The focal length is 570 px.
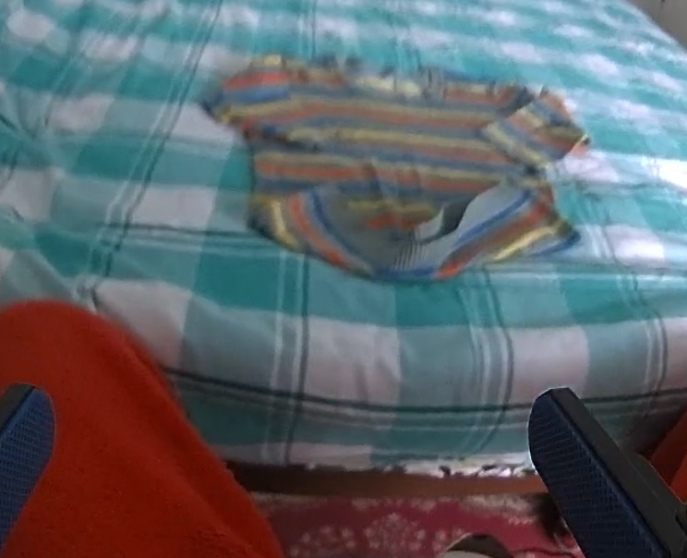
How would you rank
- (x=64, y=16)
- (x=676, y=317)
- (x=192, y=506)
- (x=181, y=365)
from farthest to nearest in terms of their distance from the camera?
(x=64, y=16)
(x=676, y=317)
(x=181, y=365)
(x=192, y=506)

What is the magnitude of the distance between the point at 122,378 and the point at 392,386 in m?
0.22

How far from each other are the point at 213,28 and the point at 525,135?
21.10 inches

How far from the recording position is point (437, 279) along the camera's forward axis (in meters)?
0.54

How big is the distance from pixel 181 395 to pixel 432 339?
21.3cm

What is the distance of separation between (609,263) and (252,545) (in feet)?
1.59

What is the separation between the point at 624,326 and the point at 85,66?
773 millimetres

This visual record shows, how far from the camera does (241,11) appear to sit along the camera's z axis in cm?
93.5

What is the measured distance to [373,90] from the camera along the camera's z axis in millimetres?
803

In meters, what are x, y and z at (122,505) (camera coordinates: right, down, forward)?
(-0.103, 0.112, 0.245)

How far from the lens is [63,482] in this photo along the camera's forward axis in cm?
23.9

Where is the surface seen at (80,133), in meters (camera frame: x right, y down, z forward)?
(-0.323, -0.177, 0.634)

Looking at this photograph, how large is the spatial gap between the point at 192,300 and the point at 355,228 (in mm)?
191

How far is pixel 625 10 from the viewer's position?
4.461ft

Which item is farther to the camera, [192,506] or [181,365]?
[181,365]

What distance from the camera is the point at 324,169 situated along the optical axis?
0.64 metres

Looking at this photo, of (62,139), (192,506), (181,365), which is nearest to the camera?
(192,506)

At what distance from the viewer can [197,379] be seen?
0.44 meters

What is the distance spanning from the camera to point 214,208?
0.57 m

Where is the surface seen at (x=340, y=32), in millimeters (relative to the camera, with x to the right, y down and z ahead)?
(0, -426, 927)

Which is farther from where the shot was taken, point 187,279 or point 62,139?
point 62,139

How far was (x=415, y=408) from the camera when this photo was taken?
1.505ft

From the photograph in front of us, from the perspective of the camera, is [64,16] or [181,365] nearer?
[181,365]
